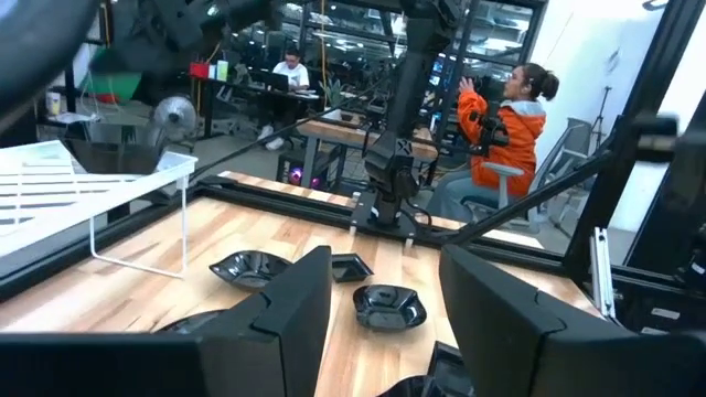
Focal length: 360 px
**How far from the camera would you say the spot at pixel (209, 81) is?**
Roughly 158.8in

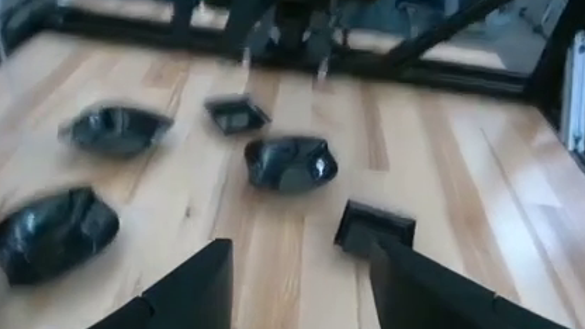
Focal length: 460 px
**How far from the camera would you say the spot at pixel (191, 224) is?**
Roughly 15.1in

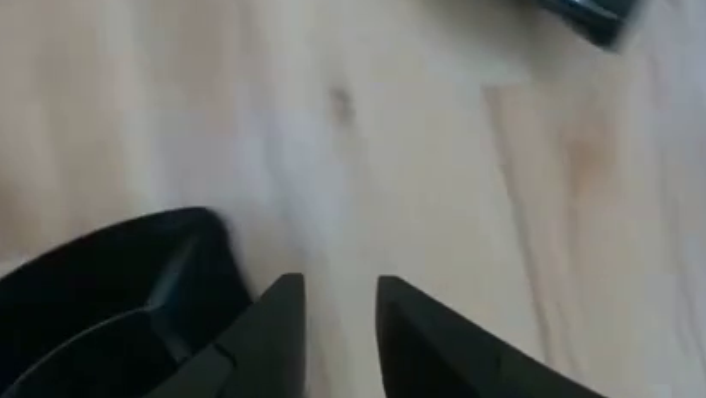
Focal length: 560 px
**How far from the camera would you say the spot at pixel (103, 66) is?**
Roughly 5.7in

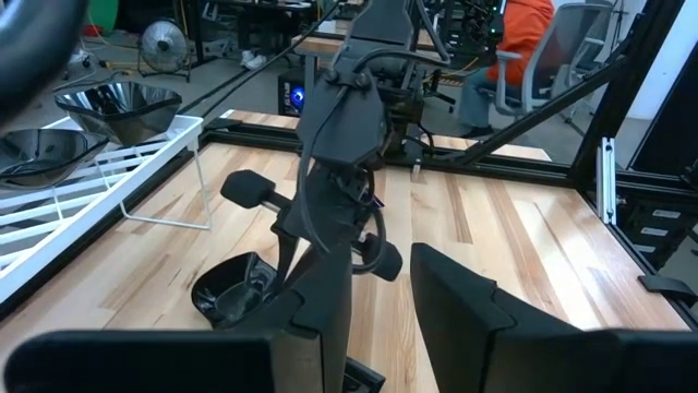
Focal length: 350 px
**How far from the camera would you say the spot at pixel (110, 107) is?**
Roughly 15.0in

